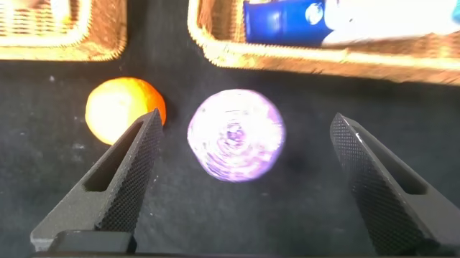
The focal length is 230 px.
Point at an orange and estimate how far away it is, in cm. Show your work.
Location: (115, 107)
Edges: (85, 122), (159, 93)
Size in pixels = √((159 − 85)² + (122 − 93)²) = 79 px
Real size ≈ 7.5 cm
Distance from the camera = focal length × real size ÷ size in pixels = 230 × 7.5 ÷ 79 = 21.8 cm
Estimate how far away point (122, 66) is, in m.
0.28
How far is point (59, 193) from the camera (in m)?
0.29
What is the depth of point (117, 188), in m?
0.08
